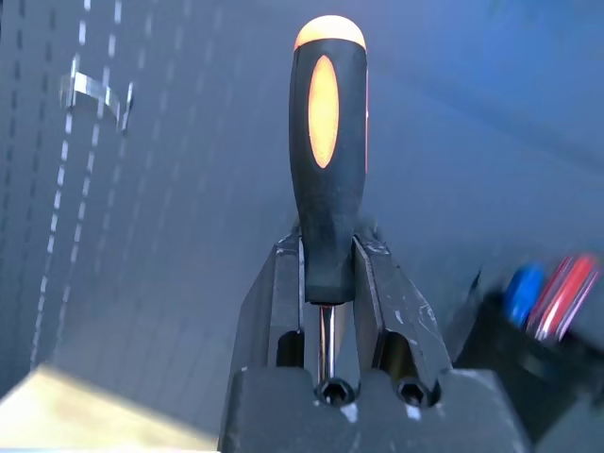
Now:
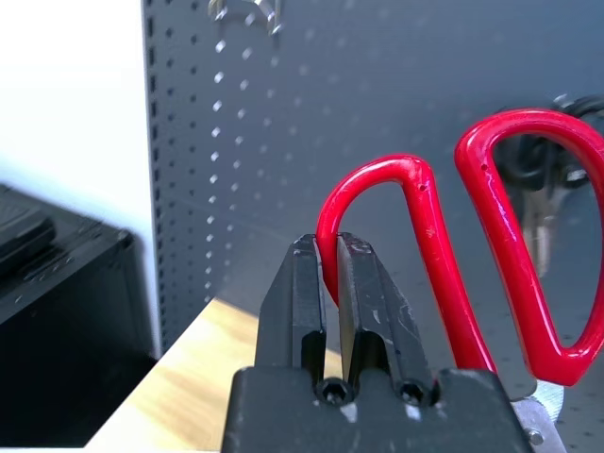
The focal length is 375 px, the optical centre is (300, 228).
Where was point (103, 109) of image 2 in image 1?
out of view
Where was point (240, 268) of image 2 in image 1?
[73, 337]
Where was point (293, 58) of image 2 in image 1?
[139, 153]
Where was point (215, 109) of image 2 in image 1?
[59, 183]
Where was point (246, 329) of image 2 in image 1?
[74, 403]
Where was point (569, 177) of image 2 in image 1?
hidden
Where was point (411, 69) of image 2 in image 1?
[240, 180]
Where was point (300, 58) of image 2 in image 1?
[146, 154]
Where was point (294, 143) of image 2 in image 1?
[137, 225]
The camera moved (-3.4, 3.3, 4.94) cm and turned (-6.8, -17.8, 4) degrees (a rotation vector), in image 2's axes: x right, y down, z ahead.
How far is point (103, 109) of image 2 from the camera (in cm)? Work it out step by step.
Same point in image 1: out of view, so can't triangulate
Depth by eye ≈ 57.0 cm
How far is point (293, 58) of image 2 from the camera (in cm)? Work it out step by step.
Same point in image 1: (139, 153)
Lens distortion: small
Corrected for the turn = (139, 153) rotated by (6.8, 17.8, -4) degrees = (256, 120)
Parallax in y = 120 - 58 = 62 px
Pixels from centre = 120 - 228 = -108 px
Depth = (focal length × move down - pixels from centre × move ahead) / parallax = (375 × 3.3 - (-108) × 4.94) / 62 = (1237.5 - (-533.52)) / 62 = 1771.02 / 62 = 28.6 cm
